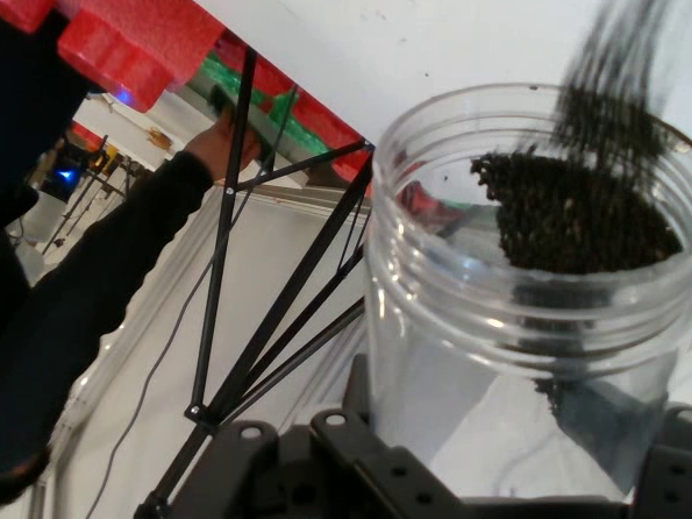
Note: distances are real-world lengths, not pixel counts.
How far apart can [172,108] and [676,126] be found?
119.9 cm

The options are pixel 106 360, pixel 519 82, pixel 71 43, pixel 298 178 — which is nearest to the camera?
pixel 519 82

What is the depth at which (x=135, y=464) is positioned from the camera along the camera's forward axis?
2335 millimetres

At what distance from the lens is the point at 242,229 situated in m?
2.244

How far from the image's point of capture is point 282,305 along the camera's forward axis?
898mm

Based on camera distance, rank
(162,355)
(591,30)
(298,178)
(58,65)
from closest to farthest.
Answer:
(591,30), (58,65), (298,178), (162,355)

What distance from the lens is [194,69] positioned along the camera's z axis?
32.25 inches

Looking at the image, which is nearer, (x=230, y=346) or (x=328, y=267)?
(x=328, y=267)

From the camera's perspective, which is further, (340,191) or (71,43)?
(340,191)

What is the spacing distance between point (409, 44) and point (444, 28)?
0.185 ft

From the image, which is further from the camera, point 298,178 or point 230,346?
point 230,346

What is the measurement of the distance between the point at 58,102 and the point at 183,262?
2252 mm

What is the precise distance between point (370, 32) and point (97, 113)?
6.164ft

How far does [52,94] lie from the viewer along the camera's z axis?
88.0 cm

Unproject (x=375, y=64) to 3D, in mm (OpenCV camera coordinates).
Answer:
(24, -163, 590)

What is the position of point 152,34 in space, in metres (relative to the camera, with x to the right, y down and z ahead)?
(-0.213, -0.249, 0.782)

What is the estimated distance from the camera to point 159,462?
2117 millimetres

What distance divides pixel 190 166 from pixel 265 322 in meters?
0.231

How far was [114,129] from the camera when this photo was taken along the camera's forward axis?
88.74 inches

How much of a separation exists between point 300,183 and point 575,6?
100.1 centimetres

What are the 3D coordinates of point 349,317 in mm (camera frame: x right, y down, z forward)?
(4, 69, 844)

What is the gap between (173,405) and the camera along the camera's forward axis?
89.31 inches

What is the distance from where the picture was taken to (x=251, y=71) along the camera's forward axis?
38.14 inches
